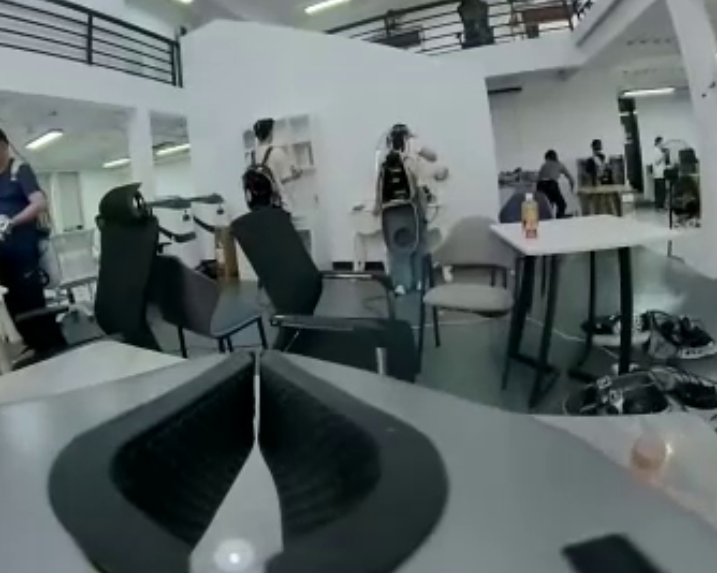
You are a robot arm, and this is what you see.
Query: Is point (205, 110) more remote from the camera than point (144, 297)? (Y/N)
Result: Y
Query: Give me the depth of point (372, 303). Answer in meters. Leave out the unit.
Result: 2.81
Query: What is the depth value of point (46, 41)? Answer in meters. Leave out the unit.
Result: 1.66
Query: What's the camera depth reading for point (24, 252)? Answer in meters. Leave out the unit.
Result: 1.24
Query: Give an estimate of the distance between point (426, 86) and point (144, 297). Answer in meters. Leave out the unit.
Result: 3.06
